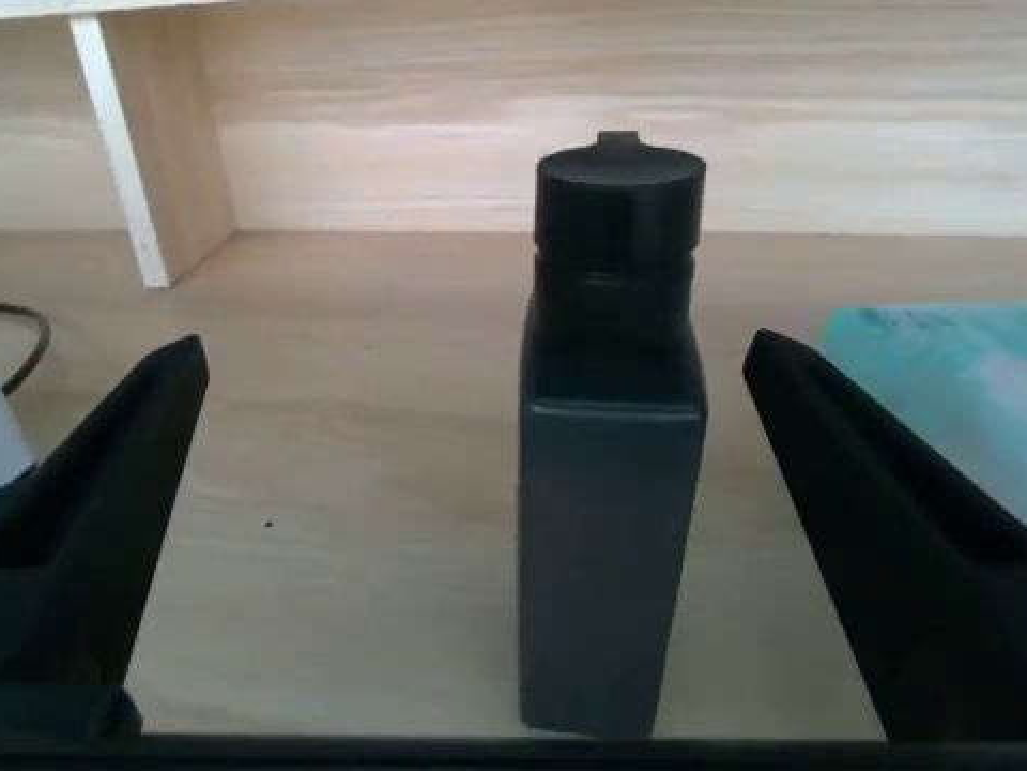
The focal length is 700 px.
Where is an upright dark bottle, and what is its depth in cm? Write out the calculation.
Position in the image: (608, 493)
Opposite edges: (518, 433), (704, 433)
Size in pixels = 704 - 518 = 186 px
Physical size ≈ 3.2 cm
Depth = focal length · physical size / size in pixels = 700 · 3.2 / 186 = 12.0 cm
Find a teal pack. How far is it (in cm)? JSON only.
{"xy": [989, 365], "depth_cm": 19.5}
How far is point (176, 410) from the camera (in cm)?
10.7
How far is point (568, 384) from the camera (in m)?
0.125
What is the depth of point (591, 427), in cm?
12.3
